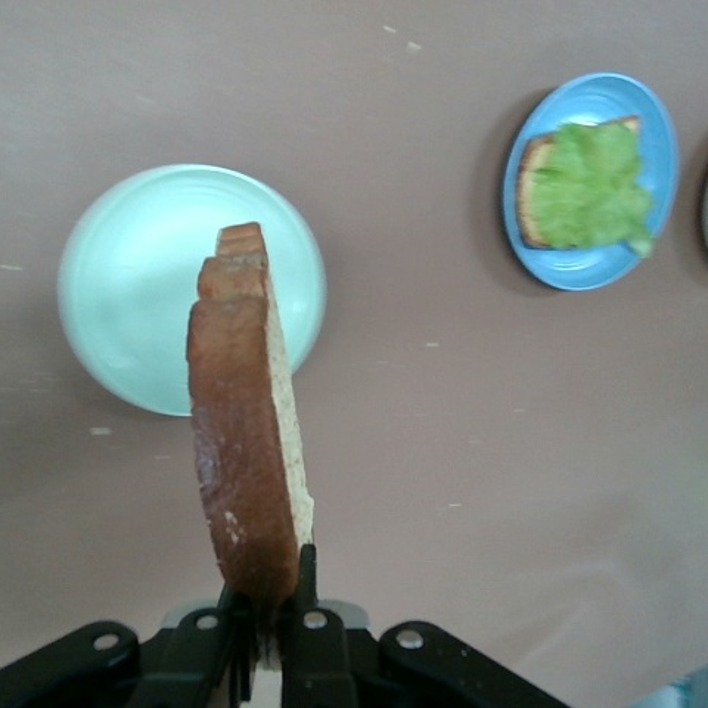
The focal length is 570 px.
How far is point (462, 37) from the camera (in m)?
0.485
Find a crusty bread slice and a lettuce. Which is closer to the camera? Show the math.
Crusty bread slice: at (248, 443), depth ~ 11.3 cm
Lettuce: at (589, 199), depth ~ 53.4 cm
Compare the depths: 11.3 < 53.4
Answer: crusty bread slice
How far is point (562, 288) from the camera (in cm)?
56.2
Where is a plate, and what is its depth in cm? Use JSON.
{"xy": [139, 244], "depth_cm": 44.3}
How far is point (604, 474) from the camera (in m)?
0.689
